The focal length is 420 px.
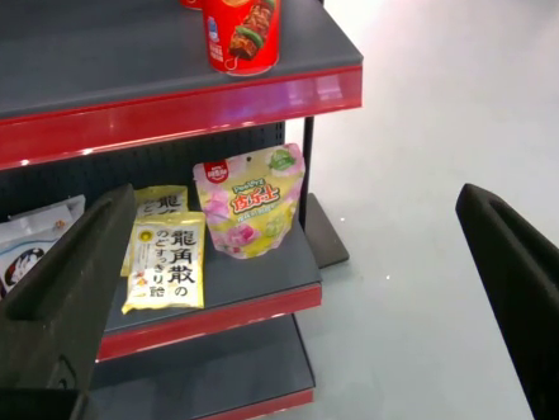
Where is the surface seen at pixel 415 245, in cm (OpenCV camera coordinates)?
(47.9, 12.6, 151.6)

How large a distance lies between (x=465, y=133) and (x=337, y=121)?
1.856 feet

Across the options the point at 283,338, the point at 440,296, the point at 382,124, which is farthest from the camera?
the point at 382,124

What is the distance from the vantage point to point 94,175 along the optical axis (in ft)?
2.662

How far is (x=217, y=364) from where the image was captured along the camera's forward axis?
1.055 meters

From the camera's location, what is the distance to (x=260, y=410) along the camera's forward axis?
1.048 metres

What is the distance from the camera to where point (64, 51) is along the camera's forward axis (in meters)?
0.417

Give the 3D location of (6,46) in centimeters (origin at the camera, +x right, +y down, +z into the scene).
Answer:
(-28.2, -16.9, 42.3)

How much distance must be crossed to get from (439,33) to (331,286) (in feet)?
5.634

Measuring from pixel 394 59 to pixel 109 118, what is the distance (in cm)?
209.2

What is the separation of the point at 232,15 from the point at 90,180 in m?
0.588

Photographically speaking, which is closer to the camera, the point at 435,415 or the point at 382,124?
the point at 435,415

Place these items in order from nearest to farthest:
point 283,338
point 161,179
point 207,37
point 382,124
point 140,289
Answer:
point 207,37, point 140,289, point 161,179, point 283,338, point 382,124

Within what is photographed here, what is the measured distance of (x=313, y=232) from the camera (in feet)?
4.854

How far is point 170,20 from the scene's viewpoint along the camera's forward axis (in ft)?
1.523

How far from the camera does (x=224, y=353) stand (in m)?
1.071

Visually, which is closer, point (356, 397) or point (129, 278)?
point (129, 278)

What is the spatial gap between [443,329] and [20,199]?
3.938 feet

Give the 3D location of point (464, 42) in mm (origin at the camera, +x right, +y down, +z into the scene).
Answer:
(1001, -909, 2326)

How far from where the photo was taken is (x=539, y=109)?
2.026 metres

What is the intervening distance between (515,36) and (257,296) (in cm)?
241.4

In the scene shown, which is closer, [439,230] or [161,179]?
[161,179]

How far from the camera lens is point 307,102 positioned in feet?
1.352
